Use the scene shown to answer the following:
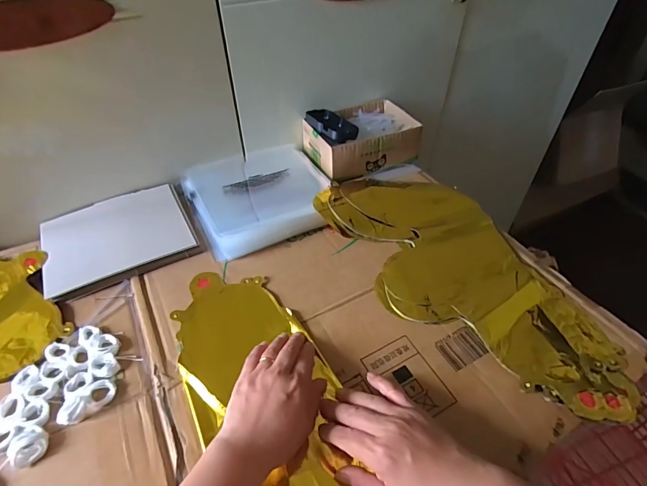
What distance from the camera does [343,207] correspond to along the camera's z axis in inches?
22.92

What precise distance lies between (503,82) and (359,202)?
126.3 cm

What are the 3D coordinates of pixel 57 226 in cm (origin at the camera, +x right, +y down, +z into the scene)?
(-40.0, -2.5, 57.2)

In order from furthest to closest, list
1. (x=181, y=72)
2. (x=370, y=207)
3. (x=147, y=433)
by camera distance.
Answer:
(x=181, y=72) > (x=370, y=207) > (x=147, y=433)

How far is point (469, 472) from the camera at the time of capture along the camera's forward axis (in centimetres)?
30.8

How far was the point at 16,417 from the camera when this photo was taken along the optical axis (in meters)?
0.39

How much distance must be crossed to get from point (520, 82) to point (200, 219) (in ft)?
4.73

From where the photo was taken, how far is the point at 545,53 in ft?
4.57

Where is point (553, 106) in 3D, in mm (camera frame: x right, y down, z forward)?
(873, -517, 1447)

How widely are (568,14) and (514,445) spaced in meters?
1.46

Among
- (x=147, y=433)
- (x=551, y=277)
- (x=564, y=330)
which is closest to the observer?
(x=147, y=433)

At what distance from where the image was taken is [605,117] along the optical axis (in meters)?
1.25

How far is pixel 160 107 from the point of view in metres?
0.70

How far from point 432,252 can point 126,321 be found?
0.42 meters

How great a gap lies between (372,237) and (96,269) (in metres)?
0.39

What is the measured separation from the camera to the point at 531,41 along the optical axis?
1.40 meters

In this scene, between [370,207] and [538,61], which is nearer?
[370,207]

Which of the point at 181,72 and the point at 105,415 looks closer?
the point at 105,415

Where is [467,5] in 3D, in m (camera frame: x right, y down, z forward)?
(0.266, -0.439, 0.706)

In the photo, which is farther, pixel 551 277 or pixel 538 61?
pixel 538 61

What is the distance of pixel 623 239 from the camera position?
1776 millimetres

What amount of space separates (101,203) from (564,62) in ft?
5.09

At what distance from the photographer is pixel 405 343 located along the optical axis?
451 mm
